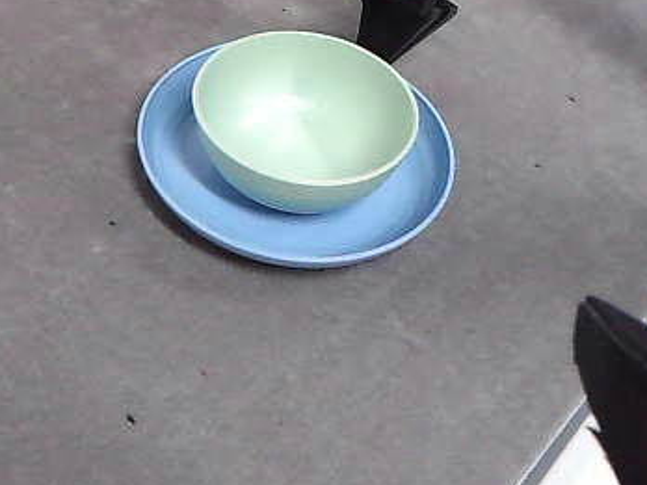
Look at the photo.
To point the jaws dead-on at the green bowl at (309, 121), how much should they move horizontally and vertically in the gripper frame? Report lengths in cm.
right: 2.7cm, down: 12.5cm
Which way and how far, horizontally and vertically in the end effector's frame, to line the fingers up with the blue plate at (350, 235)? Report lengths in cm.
right: 4.9cm, down: 16.8cm
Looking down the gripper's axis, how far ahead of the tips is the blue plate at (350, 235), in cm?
about 34.4cm
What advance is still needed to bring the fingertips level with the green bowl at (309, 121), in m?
about 0.422m
